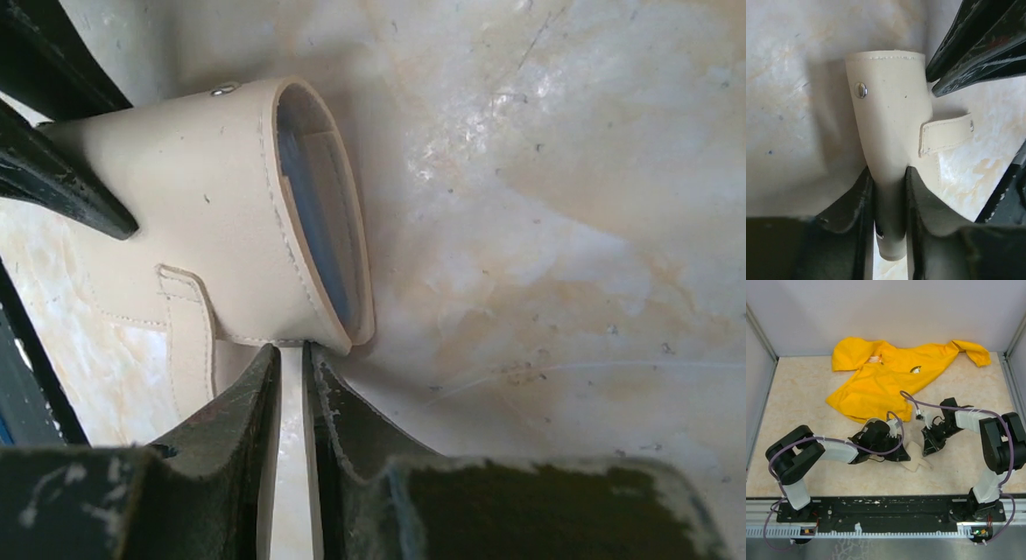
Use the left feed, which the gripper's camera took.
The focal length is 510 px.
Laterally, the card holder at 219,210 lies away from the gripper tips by 0.7 inches to the left.
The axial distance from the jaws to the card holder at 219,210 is 0.4 inches.
